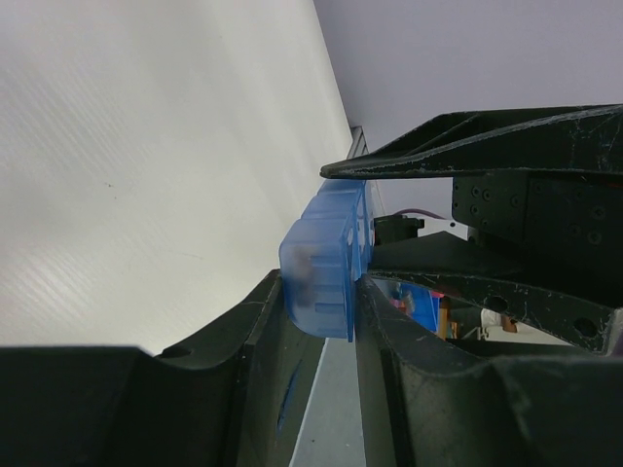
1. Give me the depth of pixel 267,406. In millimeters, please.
Around 84 mm.
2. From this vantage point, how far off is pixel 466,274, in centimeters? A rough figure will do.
Around 17 cm.
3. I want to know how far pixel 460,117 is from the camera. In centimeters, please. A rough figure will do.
Around 19 cm.
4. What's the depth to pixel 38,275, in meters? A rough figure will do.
Around 0.22 m.
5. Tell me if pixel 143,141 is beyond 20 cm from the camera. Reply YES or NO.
YES.
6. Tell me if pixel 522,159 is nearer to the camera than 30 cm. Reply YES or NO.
YES.
